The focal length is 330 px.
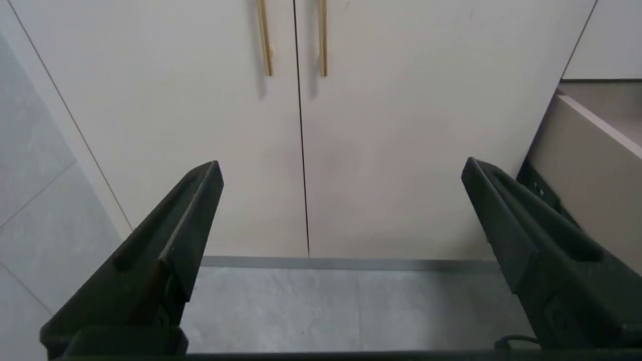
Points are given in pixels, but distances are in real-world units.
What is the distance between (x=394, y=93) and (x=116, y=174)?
537 mm

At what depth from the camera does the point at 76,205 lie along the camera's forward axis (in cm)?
61.1

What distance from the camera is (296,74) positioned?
1.622ft

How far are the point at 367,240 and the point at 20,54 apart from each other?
690 millimetres

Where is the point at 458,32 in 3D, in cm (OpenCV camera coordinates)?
(19.3, -21.1, 44.9)

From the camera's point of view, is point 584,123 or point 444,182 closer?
point 584,123

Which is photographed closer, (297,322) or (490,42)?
(490,42)

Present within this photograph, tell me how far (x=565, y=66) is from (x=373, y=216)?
405 mm

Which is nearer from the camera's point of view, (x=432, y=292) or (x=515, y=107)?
(x=515, y=107)

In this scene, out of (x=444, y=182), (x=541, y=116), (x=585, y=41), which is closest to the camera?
(x=585, y=41)

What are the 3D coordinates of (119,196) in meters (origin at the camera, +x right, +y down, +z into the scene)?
(-0.409, 0.024, 0.662)

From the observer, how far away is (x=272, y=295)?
82.4 cm

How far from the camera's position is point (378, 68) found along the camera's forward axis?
0.48 metres

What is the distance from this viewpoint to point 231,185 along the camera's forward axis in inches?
25.06

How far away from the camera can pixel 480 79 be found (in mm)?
490

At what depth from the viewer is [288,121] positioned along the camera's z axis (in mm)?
546

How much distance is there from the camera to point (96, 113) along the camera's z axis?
0.55 metres

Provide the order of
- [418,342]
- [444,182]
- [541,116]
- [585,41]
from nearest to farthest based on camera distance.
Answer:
[585,41]
[541,116]
[444,182]
[418,342]

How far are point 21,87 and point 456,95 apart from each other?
0.68 metres

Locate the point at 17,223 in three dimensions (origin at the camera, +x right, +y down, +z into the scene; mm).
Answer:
(-466, 60, 496)

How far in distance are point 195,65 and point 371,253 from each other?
0.53 m

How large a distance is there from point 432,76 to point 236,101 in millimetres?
309

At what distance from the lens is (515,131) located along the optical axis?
0.54 meters
